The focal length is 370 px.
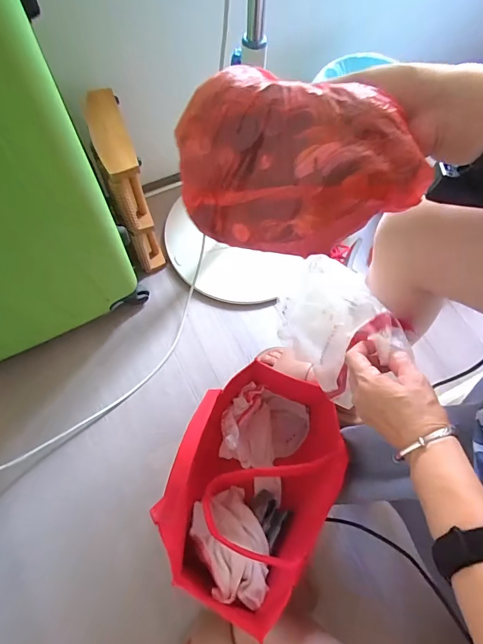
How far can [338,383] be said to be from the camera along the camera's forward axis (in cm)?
45.2

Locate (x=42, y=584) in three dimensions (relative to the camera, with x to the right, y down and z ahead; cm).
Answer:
(-35.7, 47.1, 67.2)

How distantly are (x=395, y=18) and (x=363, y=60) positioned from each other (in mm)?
354

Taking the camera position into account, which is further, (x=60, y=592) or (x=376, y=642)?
(x=60, y=592)

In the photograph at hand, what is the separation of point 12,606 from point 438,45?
5.612 feet

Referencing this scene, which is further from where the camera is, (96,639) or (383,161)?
(96,639)

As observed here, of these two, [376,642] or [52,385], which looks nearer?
[376,642]

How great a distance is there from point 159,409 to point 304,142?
0.629 meters

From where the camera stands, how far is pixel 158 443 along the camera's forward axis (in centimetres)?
74.1

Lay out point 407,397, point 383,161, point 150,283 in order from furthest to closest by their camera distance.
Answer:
point 150,283
point 407,397
point 383,161

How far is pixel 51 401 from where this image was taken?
734mm

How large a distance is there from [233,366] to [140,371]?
0.196 m

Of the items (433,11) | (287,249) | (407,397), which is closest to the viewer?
(287,249)

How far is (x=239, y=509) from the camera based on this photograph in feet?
2.138

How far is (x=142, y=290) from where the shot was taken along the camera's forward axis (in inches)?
33.39

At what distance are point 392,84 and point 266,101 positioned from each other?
0.091 meters

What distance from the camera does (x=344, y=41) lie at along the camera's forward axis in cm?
104.9

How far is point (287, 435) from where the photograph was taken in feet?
2.460

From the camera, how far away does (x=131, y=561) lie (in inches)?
27.84

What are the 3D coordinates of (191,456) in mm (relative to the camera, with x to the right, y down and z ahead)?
(-68, 183, 508)

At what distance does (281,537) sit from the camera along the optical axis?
1.998 feet

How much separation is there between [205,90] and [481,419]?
394 mm

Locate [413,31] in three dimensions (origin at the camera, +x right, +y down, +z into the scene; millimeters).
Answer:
(485, -821, 1058)
